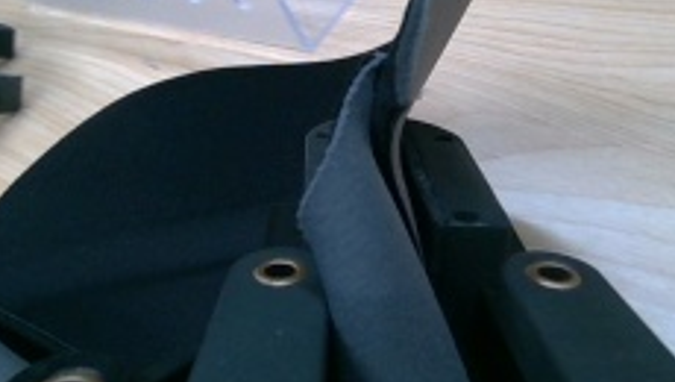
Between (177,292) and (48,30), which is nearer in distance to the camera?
(177,292)

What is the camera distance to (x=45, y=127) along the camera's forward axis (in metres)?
0.36

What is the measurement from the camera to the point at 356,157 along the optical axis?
0.09 meters

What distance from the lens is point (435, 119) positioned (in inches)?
10.21

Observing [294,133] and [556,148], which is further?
[294,133]

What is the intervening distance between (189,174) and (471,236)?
196mm

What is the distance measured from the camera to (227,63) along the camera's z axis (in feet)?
1.09

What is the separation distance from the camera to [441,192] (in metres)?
0.09

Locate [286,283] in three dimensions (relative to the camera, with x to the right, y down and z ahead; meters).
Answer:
(-0.006, 0.011, 0.076)

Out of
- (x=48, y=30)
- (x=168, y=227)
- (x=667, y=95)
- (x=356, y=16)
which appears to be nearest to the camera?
(x=667, y=95)

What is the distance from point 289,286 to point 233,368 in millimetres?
15

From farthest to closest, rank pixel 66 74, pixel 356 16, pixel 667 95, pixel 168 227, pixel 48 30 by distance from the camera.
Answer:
pixel 48 30, pixel 66 74, pixel 356 16, pixel 168 227, pixel 667 95

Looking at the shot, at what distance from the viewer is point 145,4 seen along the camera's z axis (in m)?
0.37

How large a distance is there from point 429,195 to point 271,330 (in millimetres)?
33

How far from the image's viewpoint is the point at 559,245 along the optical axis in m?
0.21

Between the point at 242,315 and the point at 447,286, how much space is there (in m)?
0.03

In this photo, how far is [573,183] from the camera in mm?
220

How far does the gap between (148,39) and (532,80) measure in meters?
0.24

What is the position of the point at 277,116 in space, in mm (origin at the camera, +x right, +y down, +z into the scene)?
(-25, -32, 266)

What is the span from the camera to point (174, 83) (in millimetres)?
293

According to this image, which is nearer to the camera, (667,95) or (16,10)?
(667,95)

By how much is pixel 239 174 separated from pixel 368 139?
167 mm

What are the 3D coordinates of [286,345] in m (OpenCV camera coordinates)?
(-0.005, 0.015, 0.065)
